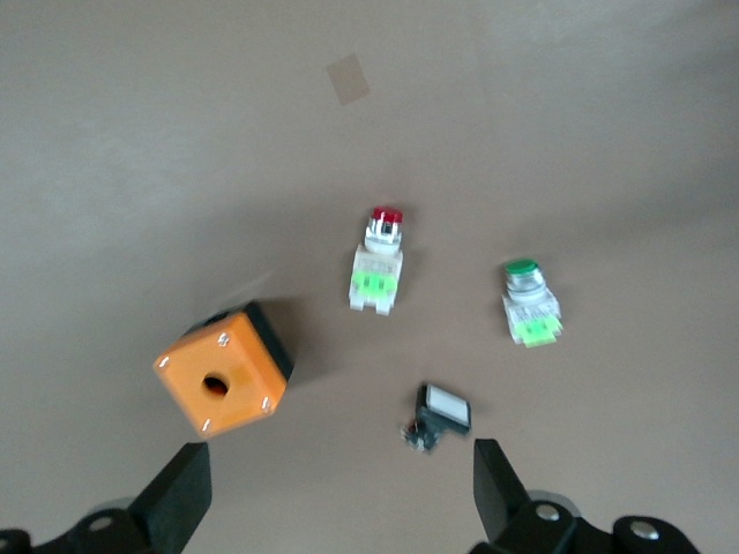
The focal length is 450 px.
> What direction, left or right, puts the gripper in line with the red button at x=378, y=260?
The red button at x=378, y=260? right.
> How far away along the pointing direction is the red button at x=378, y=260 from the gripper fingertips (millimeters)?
I'd say 188 mm.
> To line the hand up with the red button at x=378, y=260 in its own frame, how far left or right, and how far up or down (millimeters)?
Move the gripper 14 mm right and 63 mm up.
